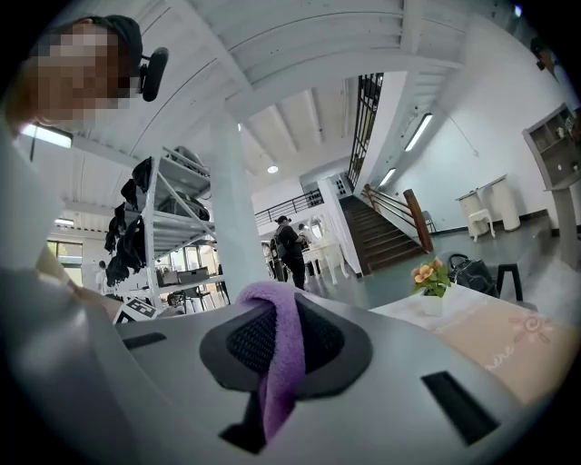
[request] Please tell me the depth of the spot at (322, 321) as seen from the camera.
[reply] About 0.067 m
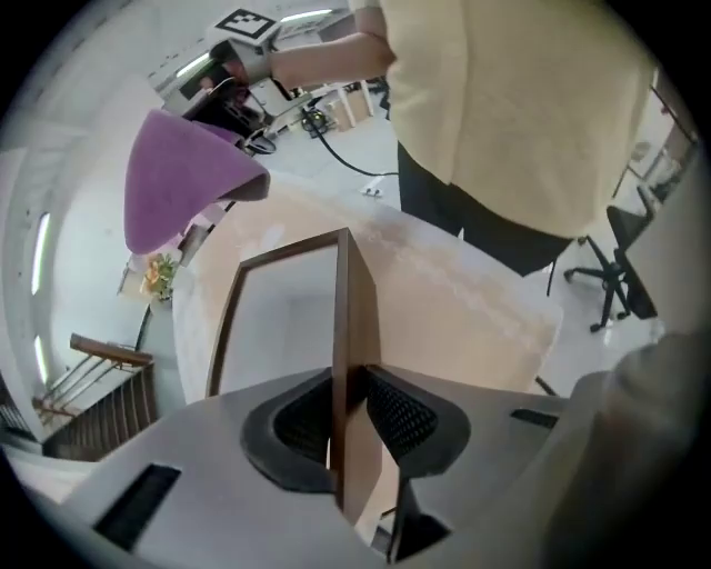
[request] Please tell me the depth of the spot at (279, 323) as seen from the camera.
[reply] About 0.163 m
